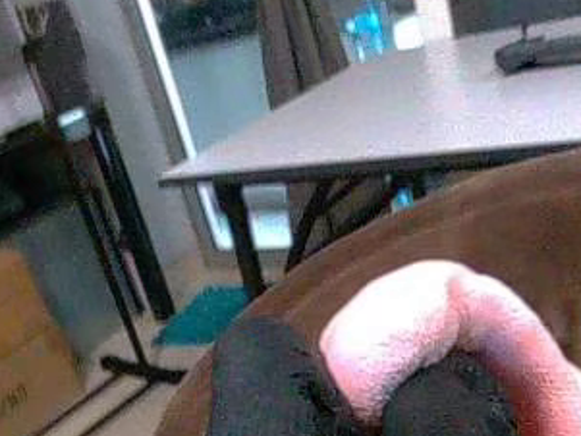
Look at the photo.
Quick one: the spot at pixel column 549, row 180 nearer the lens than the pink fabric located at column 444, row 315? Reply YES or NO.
NO
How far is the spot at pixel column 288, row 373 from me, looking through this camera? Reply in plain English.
The camera is 7.5 cm from the spot at pixel column 288, row 373.
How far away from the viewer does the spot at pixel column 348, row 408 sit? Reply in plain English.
It's 7.6 cm away.
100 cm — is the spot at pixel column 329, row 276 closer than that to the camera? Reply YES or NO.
YES
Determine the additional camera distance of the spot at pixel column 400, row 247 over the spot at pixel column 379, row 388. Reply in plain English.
62.2 cm behind.
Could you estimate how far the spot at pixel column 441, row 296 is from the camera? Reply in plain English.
Looks like 8.4 cm.
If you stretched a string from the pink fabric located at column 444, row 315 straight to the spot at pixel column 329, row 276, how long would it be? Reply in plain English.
Around 62.1 cm.
